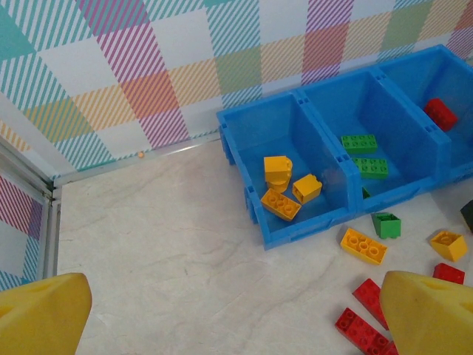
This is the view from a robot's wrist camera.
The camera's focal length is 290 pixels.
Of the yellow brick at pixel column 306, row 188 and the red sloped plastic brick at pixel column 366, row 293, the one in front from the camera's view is the red sloped plastic brick.
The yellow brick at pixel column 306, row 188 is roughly 5 centimeters across.
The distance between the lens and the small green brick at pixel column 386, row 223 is 46 centimeters.
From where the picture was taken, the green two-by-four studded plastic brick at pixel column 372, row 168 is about 52 centimeters away.
